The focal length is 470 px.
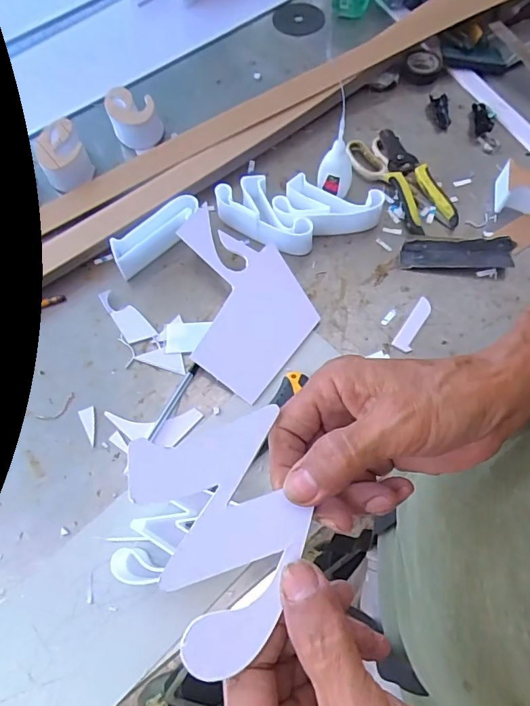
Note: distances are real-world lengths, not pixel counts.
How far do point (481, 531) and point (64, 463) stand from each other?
1.349ft

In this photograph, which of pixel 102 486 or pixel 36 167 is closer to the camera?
pixel 102 486

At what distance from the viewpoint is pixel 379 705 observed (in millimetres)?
172

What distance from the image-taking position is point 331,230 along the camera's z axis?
1.991 ft

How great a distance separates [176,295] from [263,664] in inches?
17.71

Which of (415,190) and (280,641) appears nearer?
(280,641)

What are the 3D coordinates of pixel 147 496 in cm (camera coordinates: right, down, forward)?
(-5.6, 6.8, 22.2)

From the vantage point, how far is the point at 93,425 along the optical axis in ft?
1.690

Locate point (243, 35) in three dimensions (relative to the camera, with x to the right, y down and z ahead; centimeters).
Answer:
(-3.5, -52.2, 77.2)

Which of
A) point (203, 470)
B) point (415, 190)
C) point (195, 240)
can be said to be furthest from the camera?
point (415, 190)

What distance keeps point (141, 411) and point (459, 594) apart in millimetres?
363

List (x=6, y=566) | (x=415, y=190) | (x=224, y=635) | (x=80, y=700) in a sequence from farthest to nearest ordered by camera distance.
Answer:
1. (x=415, y=190)
2. (x=6, y=566)
3. (x=80, y=700)
4. (x=224, y=635)

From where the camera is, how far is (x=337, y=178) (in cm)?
61.3

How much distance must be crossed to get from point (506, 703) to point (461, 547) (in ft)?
0.242

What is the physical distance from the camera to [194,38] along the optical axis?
2.894 feet

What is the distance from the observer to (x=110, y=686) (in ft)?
1.341

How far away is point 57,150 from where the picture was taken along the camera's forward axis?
2.071 ft

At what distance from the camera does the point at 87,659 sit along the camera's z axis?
1.372 feet

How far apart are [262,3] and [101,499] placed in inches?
36.93

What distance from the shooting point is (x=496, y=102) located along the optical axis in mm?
713

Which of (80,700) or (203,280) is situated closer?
(80,700)

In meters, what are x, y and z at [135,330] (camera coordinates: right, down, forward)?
(-0.155, -0.026, 0.562)

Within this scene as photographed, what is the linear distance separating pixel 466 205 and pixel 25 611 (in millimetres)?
699
